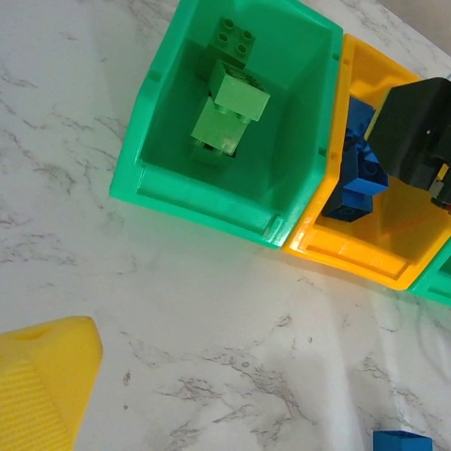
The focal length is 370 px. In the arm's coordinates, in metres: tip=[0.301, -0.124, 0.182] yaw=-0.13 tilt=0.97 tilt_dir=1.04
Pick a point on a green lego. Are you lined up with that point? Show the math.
Green lego: at (220, 127)
Spot straight below the gripper: (154, 347)
Gap right in the image ≈ 0.015 m
Gap up in the image ≈ 0.140 m
Image right, in the arm's axes = (cos(yaw), sin(yaw)) = (cos(-0.13), sin(-0.13)) = (0.992, -0.130)
Image up, in the arm's axes = (-sin(yaw), cos(yaw)) = (0.130, 0.992)
Move = gap right · image right + gap up · image up = 0.015 · (0.992, -0.130) + 0.140 · (0.130, 0.992) = (0.033, 0.137) m
Target = tip + move = (0.301, -0.124) + (0.033, 0.137) = (0.334, 0.013) m
Distance to move = √(0.033² + 0.137²) = 0.141 m
Lined up (within 0.02 m)? 0.141 ≥ 0.02, so no
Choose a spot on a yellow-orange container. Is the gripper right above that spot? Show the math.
Yellow-orange container: at (387, 254)
Spot straight below the gripper: (154, 347)
Gap right in the image ≈ 0.160 m
Gap up in the image ≈ 0.073 m
Image right, in the arm's axes = (cos(yaw), sin(yaw)) = (cos(-0.13), sin(-0.13)) = (0.992, -0.130)
Image up, in the arm's axes = (-sin(yaw), cos(yaw)) = (0.130, 0.992)
Move = gap right · image right + gap up · image up = 0.160 · (0.992, -0.130) + 0.073 · (0.130, 0.992) = (0.168, 0.052) m
Target = tip + move = (0.301, -0.124) + (0.168, 0.052) = (0.469, -0.072) m
Distance to move = √(0.168² + 0.052²) = 0.176 m
Lined up (within 0.02 m)? 0.176 ≥ 0.02, so no
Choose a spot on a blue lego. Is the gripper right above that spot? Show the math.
Blue lego: at (348, 206)
Spot straight below the gripper: (154, 347)
Gap right in the image ≈ 0.132 m
Gap up in the image ≈ 0.113 m
Image right, in the arm's axes = (cos(yaw), sin(yaw)) = (cos(-0.13), sin(-0.13)) = (0.992, -0.130)
Image up, in the arm's axes = (-sin(yaw), cos(yaw)) = (0.130, 0.992)
Move = gap right · image right + gap up · image up = 0.132 · (0.992, -0.130) + 0.113 · (0.130, 0.992) = (0.146, 0.095) m
Target = tip + move = (0.301, -0.124) + (0.146, 0.095) = (0.447, -0.029) m
Distance to move = √(0.146² + 0.095²) = 0.174 m
Lined up (within 0.02 m)? 0.174 ≥ 0.02, so no
